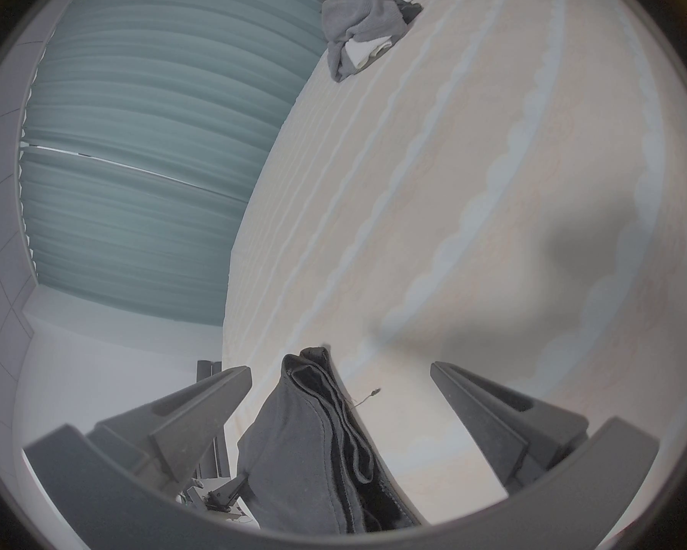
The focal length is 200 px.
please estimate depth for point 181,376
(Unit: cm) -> Roughly 152.3 cm.
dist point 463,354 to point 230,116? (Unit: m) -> Just about 1.603 m.
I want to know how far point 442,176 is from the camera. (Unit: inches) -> Approximately 4.5 in.
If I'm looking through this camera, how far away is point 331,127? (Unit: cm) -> 28.7 cm.
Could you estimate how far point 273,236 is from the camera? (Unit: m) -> 0.399 m from the camera.
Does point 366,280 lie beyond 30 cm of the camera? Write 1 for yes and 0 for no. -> 0
